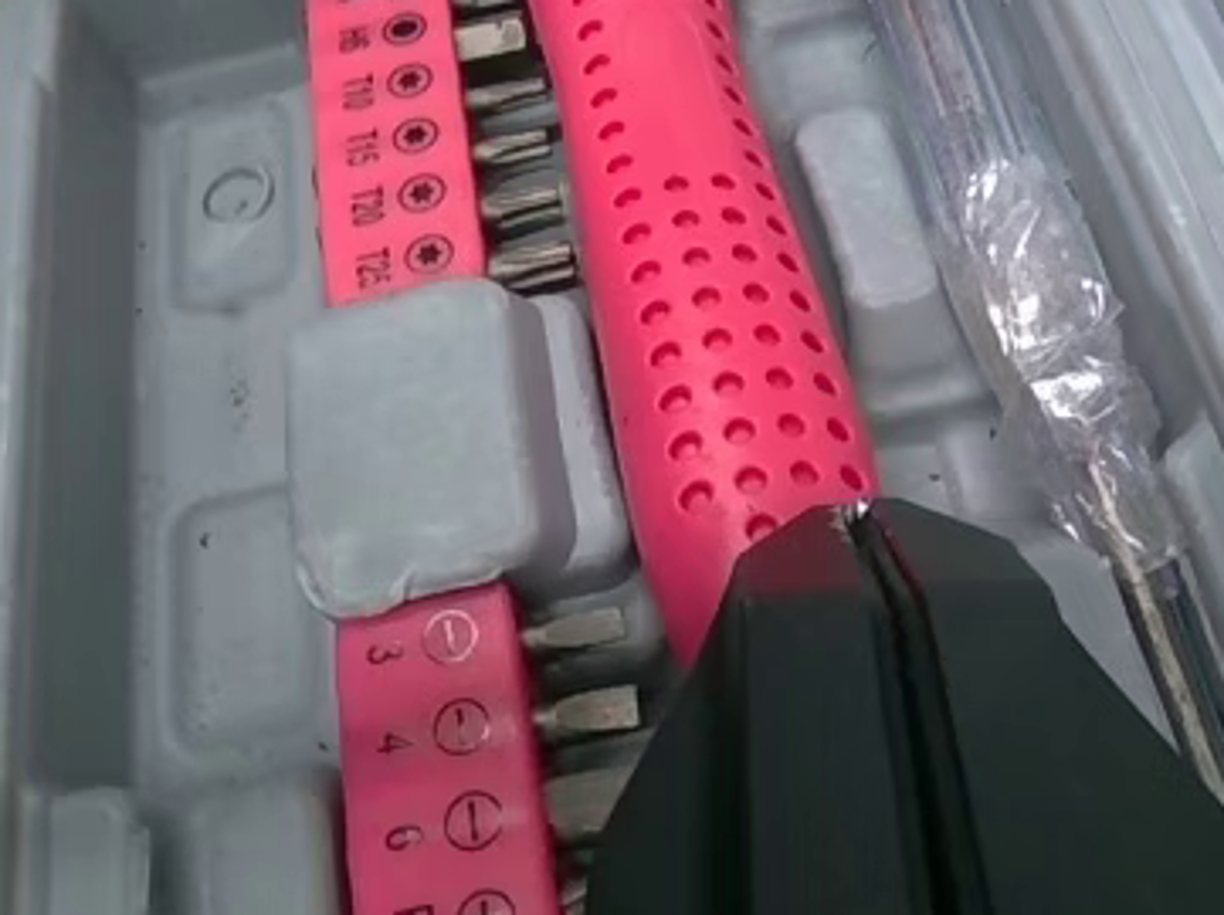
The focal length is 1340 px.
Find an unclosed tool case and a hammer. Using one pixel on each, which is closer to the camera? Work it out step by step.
Unclosed tool case: at (72, 79), depth ≈ 15.1 cm
Hammer: at (652, 245), depth ≈ 12.7 cm
Depths: 12.7 < 15.1
Closer: hammer
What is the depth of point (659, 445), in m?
0.12
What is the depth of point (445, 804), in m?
0.11
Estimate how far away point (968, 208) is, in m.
0.13
